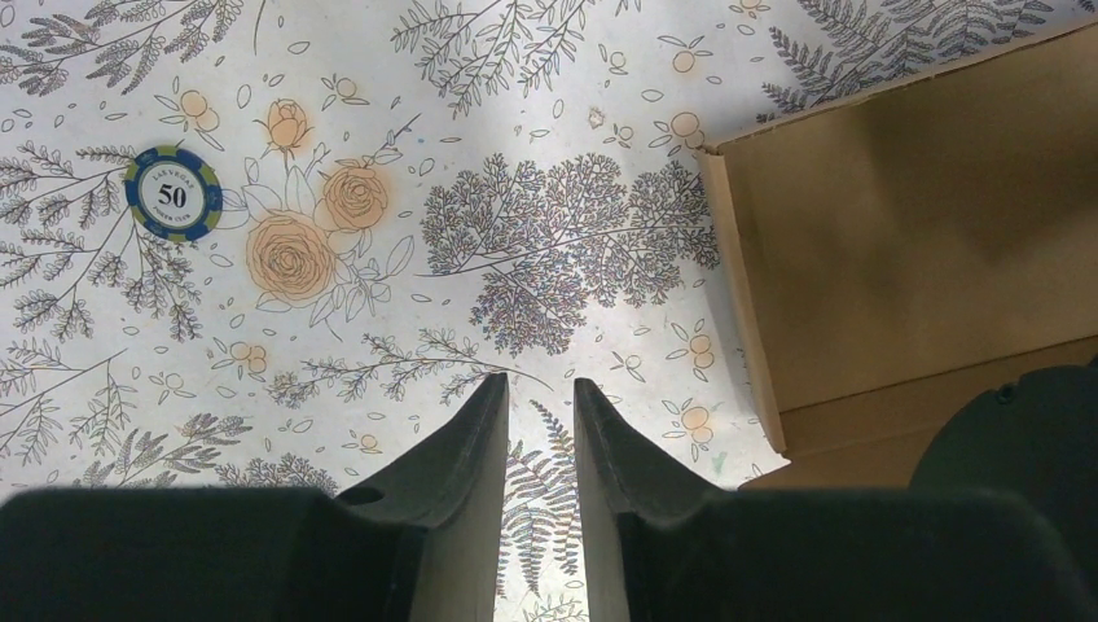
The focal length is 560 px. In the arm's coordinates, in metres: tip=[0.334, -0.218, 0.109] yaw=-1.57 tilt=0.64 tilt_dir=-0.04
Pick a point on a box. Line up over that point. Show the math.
Box: pixel (905, 204)
Where the gripper would land: (540, 304)
Error right in the picture ≈ 0.150 m
Error up in the picture ≈ 0.045 m
Picture right, in the arm's axes = (cos(yaw), sin(yaw)) = (cos(-1.57), sin(-1.57)) = (0.001, -1.000)
Picture up, in the arm's axes = (-sin(yaw), cos(yaw)) = (1.000, 0.001)
Move = error right * picture right + error up * picture up = 0.150 * (0.001, -1.000) + 0.045 * (1.000, 0.001) = (0.045, -0.150) m
New position = tip + move = (0.334, -0.218) + (0.045, -0.150) = (0.379, -0.368) m
Distance to move = sqrt(0.045^2 + (-0.150)^2) = 0.157 m
Already lined up (within 0.02 m)? 0.157 >= 0.02, so no
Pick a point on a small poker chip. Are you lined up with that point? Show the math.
Small poker chip: pixel (172, 187)
Where the gripper would land: (540, 304)
Error right in the picture ≈ -0.155 m
Error up in the picture ≈ 0.051 m
Picture right, in the arm's axes = (cos(yaw), sin(yaw)) = (cos(-1.57), sin(-1.57)) = (0.001, -1.000)
Picture up, in the arm's axes = (-sin(yaw), cos(yaw)) = (1.000, 0.001)
Move = error right * picture right + error up * picture up = -0.155 * (0.001, -1.000) + 0.051 * (1.000, 0.001) = (0.051, 0.155) m
New position = tip + move = (0.334, -0.218) + (0.051, 0.155) = (0.385, -0.063) m
Distance to move = sqrt(0.051^2 + 0.155^2) = 0.163 m
Lined up (within 0.02 m)? 0.163 >= 0.02, so no
